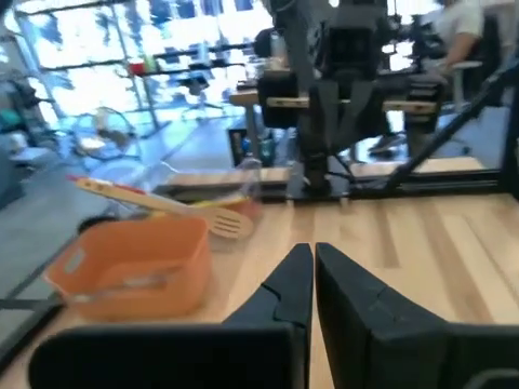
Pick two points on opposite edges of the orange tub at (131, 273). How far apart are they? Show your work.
Real size ≈ 21.0 cm
Opposite edges: (47, 278), (210, 263)
Size in pixels = √((210 - 47)² + (278 - 263)²) = 164 px
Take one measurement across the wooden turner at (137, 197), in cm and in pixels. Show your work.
Real size ≈ 32.3 cm
Opposite edges: (70, 178), (252, 230)
Size in pixels = √((252 - 70)² + (230 - 178)²) = 189 px
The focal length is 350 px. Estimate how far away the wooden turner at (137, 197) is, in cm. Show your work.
Depth = focal length · real size / size in pixels = 350 · 32.3 / 189 = 59.8 cm
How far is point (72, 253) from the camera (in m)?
0.51
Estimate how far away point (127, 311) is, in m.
0.46
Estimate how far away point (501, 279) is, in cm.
45.8
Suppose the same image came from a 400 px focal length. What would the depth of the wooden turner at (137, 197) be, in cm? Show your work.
Depth = focal length · real size / size in pixels = 400 · 32.3 / 189 = 68.4 cm
